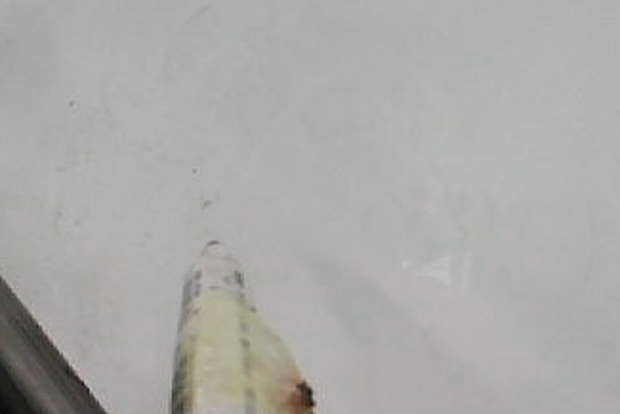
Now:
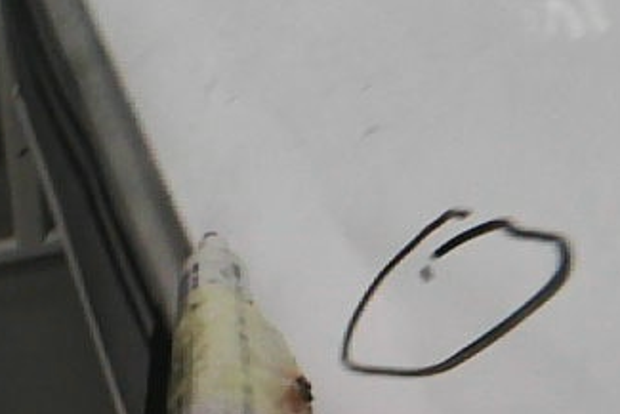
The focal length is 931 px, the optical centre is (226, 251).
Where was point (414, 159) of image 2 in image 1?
[252, 211]
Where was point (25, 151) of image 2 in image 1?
out of view
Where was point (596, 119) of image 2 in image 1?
[386, 129]
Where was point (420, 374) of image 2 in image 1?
hidden
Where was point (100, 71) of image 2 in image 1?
out of view
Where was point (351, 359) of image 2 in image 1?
hidden
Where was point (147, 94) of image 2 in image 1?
out of view
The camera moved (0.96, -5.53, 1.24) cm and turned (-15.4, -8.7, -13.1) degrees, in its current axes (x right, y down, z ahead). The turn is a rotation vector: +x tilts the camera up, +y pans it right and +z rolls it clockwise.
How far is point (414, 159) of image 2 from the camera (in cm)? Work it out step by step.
In image 1: (252, 211)
Lens distortion: small
Corrected for the turn = (252, 211) rotated by (15.4, 8.7, 13.1) degrees = (439, -26)
Disparity in y = -26 - 159 = -185 px
Pixels from centre = -26 - 251 = -277 px
Depth = (focal length × move down - pixels from centre × move ahead) / disparity = (931 × (-5.53) - (-277) × 1.24) / (-185) = (-5148.43 - (-343.48)) / (-185) = -4804.95 / (-185) = 26.0 cm
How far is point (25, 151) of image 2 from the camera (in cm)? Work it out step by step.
In image 1: out of view, so can't triangulate
Depth by eye ≈ 107.4 cm
